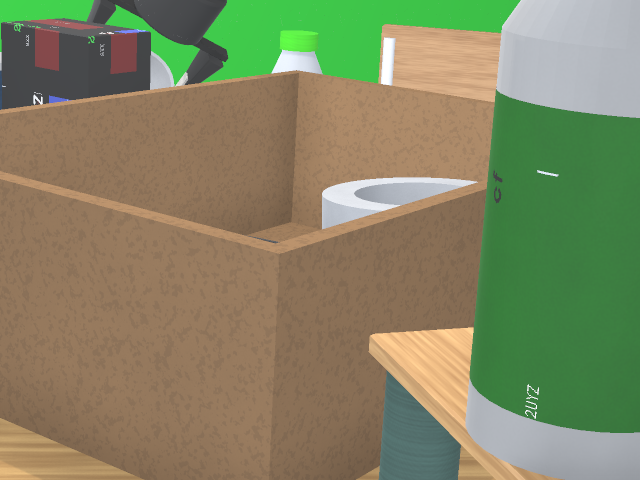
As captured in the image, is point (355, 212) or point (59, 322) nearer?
point (59, 322)

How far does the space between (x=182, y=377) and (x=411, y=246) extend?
0.119m

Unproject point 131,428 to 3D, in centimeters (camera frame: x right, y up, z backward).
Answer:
(-8.4, -8.4, -56.1)

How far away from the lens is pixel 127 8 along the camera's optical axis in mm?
1113

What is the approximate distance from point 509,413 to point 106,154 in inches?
20.18

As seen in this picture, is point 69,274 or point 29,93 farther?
point 29,93

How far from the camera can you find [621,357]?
0.330 m

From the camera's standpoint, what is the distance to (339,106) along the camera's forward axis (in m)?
0.941

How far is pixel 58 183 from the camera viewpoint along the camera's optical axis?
2.569 ft

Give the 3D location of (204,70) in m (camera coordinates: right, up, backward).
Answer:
(-0.105, 0.155, -1.155)

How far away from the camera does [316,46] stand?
989 millimetres

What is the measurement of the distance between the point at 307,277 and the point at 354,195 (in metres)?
0.244

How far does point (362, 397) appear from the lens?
563 millimetres

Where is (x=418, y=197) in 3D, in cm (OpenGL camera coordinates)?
(6.2, 2.7, -79.2)

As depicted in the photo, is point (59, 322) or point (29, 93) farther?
point (29, 93)

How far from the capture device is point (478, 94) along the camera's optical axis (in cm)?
298.6

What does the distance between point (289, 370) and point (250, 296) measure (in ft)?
0.115

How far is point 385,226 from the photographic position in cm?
54.9

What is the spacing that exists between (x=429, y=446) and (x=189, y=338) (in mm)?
136

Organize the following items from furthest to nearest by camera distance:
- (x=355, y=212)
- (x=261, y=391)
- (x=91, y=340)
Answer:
(x=355, y=212) → (x=91, y=340) → (x=261, y=391)

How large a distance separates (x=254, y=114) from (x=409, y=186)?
0.180 metres

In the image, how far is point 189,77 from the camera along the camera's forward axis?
1.172m

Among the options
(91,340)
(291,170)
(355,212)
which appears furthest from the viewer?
(291,170)
